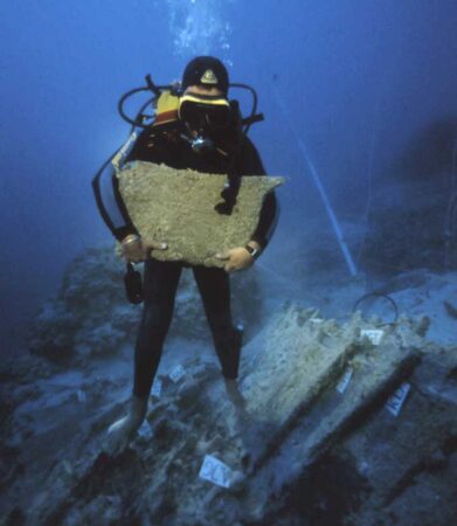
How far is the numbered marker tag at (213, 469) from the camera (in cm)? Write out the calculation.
Opposite edges: (201, 465), (232, 478)
True span: about 27.5 cm
Span in pixels = sqrt((232 - 201)^2 + (478 - 465)^2) = 34 px
Focal length: about 330 px
Depth = focal length * true span / span in pixels = 330 * 27.5 / 34 = 266.9 cm
